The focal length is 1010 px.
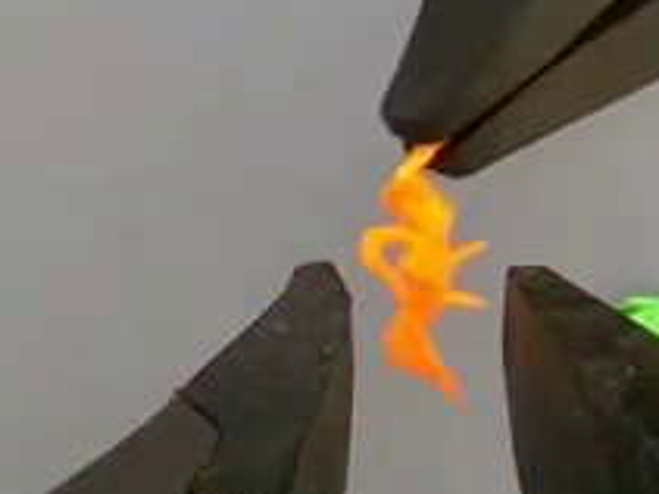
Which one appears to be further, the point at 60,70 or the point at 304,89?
the point at 304,89

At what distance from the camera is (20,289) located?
247mm

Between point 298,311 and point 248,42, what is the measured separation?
22.2 centimetres

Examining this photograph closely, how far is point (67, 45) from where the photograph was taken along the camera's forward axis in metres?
0.28

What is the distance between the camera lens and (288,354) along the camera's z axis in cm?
8.2

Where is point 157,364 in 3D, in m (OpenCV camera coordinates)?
(-0.043, 0.029, 0.255)

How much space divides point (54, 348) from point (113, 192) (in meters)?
0.04

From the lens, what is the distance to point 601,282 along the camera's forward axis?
1.064 feet

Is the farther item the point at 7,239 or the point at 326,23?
the point at 326,23

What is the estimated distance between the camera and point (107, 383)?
9.76 inches

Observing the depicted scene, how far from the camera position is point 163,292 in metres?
0.26

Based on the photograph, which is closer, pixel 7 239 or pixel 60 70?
pixel 7 239

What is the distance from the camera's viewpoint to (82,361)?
9.73 inches

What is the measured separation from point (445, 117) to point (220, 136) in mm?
171

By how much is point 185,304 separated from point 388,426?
6.3cm

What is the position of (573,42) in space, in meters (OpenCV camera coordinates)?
(0.030, -0.025, 0.123)

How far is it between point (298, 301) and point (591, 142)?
0.27 m

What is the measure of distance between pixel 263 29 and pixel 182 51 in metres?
0.03

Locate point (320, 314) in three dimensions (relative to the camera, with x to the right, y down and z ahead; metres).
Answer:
(-0.001, 0.006, 0.090)

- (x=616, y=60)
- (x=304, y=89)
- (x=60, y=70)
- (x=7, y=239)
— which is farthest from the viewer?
(x=304, y=89)

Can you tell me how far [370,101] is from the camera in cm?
31.3

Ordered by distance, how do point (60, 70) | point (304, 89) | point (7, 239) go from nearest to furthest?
point (7, 239)
point (60, 70)
point (304, 89)

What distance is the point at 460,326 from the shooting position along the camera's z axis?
29.6 centimetres
